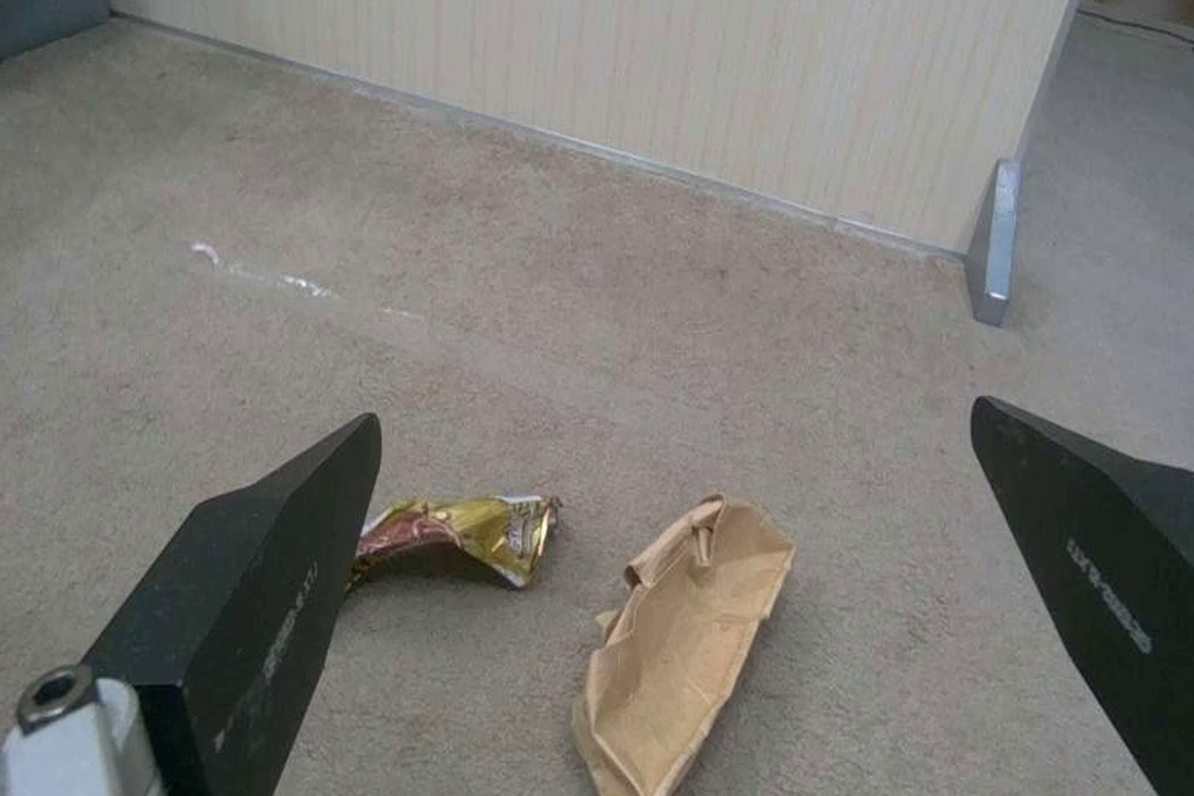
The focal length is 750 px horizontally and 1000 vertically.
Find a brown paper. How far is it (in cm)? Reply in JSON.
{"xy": [703, 584], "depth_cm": 50.3}
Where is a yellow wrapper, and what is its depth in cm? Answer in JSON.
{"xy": [503, 533], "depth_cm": 49.5}
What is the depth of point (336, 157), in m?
0.913
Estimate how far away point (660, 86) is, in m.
1.010
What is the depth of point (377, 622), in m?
0.477
